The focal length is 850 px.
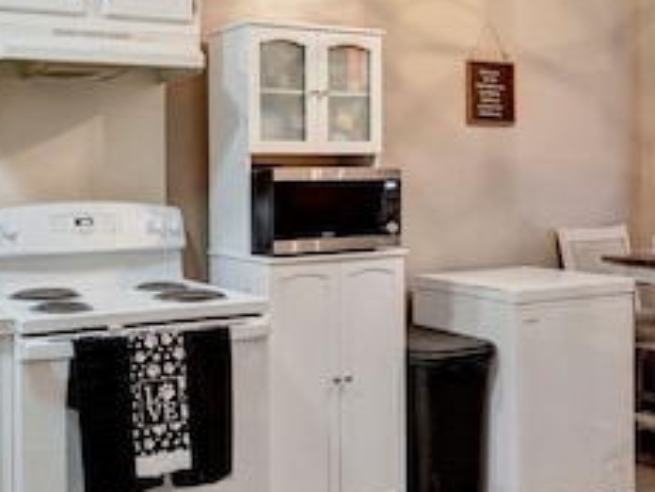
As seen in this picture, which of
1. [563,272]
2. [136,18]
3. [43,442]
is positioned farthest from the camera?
[563,272]

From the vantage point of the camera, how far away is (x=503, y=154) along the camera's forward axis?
4291 millimetres

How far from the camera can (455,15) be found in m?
4.07

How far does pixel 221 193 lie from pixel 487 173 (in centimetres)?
152

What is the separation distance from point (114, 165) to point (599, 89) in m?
2.69

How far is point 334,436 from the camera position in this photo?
3216 millimetres

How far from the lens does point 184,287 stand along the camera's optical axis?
2.92 meters

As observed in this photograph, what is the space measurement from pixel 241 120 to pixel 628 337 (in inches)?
72.1

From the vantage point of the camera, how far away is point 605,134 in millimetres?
4681

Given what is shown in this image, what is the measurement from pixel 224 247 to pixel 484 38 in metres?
1.76

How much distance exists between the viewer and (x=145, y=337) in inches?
94.5

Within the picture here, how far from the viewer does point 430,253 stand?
4.05 m

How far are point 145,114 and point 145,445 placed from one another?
130 cm

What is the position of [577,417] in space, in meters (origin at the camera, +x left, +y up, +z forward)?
(-0.94, -0.65, 3.65)

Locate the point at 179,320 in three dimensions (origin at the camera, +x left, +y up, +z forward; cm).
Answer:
(44, -22, 251)

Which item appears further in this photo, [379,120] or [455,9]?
[455,9]

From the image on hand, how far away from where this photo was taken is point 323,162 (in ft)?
11.3

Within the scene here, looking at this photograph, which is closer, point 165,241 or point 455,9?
point 165,241

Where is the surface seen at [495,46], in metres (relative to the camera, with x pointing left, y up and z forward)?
(-0.77, 0.96, 4.22)

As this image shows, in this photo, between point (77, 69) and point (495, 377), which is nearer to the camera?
point (77, 69)

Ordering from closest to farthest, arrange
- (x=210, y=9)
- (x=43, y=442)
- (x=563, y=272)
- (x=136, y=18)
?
(x=43, y=442), (x=136, y=18), (x=210, y=9), (x=563, y=272)

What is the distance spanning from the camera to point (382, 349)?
3.33 metres

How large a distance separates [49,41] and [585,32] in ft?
9.69
